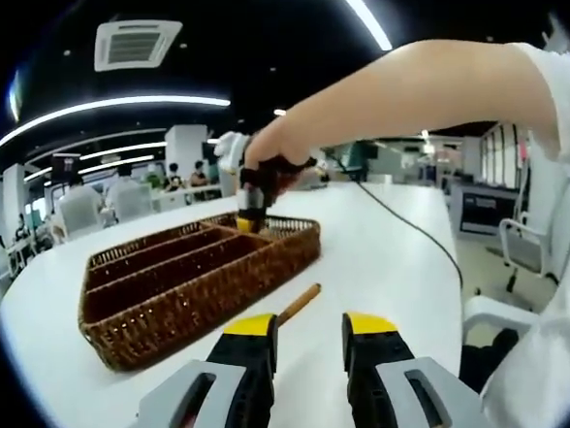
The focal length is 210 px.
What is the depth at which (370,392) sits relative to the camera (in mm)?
45

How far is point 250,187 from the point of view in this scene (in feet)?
1.060

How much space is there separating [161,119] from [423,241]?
462.0cm

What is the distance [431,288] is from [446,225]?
31.8cm

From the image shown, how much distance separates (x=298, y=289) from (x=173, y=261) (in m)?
0.158

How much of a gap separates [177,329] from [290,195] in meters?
0.945

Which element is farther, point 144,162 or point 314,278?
point 144,162

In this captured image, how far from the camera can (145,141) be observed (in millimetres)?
3622

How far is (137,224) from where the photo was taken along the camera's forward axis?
27.40 inches

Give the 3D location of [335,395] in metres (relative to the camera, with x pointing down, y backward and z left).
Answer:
(0.118, -0.092, -0.031)

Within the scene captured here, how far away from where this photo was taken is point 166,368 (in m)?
0.112

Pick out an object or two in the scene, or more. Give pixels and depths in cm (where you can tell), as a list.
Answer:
- tray (180, 290): 14.9 cm
- black cable (404, 220)

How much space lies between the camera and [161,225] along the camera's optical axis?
62.2 centimetres

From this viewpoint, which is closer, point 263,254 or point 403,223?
point 263,254

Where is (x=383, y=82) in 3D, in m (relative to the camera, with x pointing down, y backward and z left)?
(-0.133, -0.155, -0.093)

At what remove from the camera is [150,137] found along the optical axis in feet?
11.944

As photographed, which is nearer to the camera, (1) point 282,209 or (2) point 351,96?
(2) point 351,96

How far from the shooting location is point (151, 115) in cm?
308.9
